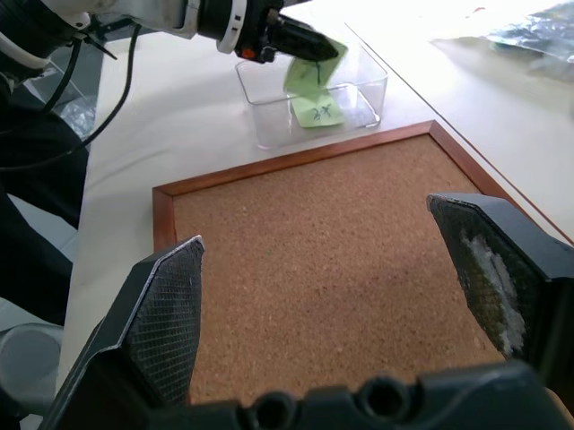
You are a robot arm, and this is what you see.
Q1. How far off is the spot at pixel (137, 190) from whoever took this picture (centimetres)? Number only.
A1. 33.5

Q2. What's the spatial distance between the spot at pixel (31, 371) and the spot at pixel (137, 190) (centimetres)? Number only.
A2. 23.8

Q3. What depth would a depth sensor at the camera report for the spot at pixel (511, 399) (centimetres)? Number only.
A3. 4.3

Q4. Guess how far the spot at pixel (334, 288) is from the lens. Measure in centimetres. Number only.
A4. 25.1

